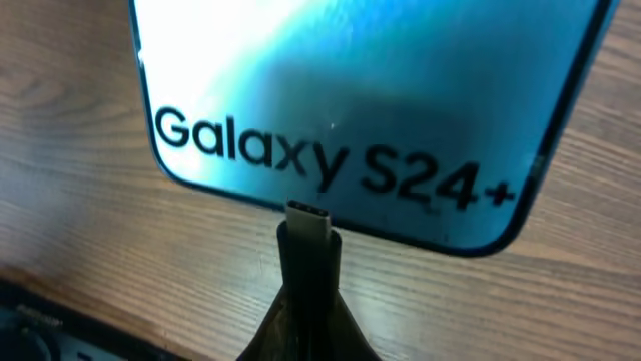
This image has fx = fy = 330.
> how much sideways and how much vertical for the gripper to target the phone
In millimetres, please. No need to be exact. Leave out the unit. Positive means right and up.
+10, +59
